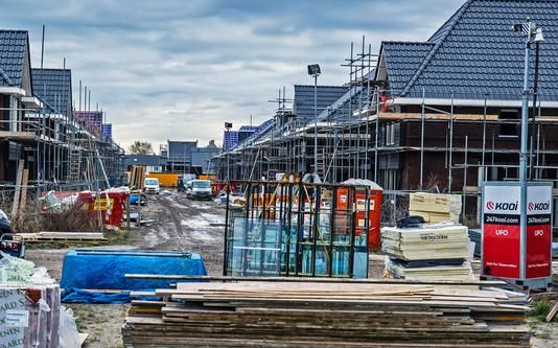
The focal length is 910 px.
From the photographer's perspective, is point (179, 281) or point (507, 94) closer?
point (179, 281)

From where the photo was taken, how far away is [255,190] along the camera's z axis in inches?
773

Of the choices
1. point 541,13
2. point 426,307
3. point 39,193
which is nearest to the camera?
point 426,307

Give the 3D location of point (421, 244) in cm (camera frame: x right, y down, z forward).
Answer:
(266, 132, 1744)

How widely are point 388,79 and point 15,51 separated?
14631mm

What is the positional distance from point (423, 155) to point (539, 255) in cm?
1583

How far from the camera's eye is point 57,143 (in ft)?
132

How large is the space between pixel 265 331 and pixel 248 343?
0.88ft

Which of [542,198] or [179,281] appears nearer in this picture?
[179,281]

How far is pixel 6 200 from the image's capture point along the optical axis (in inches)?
1239

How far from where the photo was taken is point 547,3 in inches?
1509

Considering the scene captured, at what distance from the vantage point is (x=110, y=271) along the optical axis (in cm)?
1641

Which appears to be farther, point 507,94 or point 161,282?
point 507,94

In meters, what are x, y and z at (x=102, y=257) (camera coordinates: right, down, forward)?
(-3.22, 1.53, 16.52)

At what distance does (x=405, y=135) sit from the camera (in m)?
33.8

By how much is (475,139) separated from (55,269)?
18793 mm

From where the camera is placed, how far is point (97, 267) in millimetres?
16425

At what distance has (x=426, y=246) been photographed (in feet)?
57.4

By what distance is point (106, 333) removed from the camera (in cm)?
1338

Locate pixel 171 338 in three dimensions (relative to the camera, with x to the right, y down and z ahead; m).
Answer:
(-1.36, 2.09, 11.50)

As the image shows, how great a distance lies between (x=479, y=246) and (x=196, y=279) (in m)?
13.4

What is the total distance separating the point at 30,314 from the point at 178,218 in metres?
35.0

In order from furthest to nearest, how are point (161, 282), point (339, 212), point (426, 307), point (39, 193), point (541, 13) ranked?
point (541, 13) → point (39, 193) → point (339, 212) → point (161, 282) → point (426, 307)
